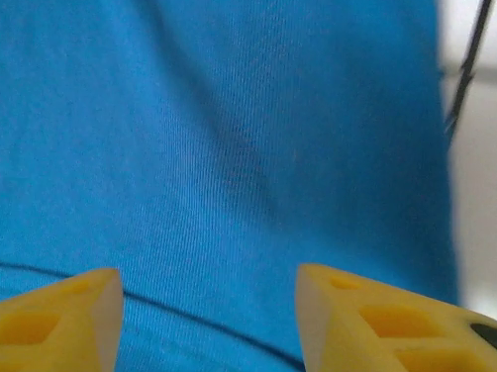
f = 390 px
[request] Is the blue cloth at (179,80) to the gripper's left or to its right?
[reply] Left
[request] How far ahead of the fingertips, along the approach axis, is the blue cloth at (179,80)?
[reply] 12.7cm
